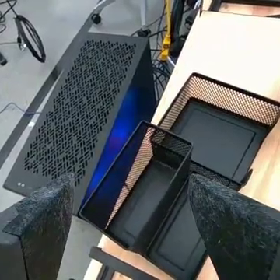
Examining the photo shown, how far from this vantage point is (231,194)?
0.088 m

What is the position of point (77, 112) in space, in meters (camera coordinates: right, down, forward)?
(-0.187, -0.079, 0.731)

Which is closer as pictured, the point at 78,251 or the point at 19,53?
the point at 78,251

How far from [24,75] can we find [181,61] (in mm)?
1484

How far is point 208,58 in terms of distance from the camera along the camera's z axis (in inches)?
15.16

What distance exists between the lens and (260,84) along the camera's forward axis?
355 millimetres

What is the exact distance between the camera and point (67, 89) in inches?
30.47

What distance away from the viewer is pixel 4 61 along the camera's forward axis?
64.97 inches

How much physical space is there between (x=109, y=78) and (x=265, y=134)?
0.546 metres

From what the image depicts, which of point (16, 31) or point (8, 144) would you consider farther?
point (16, 31)

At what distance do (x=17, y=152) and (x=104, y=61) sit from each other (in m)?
0.851

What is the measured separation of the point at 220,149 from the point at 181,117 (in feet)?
0.221

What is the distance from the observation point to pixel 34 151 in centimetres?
69.3

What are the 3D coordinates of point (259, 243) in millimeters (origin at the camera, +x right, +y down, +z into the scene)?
(30, 26, 68)

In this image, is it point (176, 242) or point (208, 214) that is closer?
point (208, 214)

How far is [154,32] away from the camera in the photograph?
62.60 inches

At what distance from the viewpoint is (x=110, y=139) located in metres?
0.699

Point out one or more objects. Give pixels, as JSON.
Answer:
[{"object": "organizer", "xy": [186, 168]}]
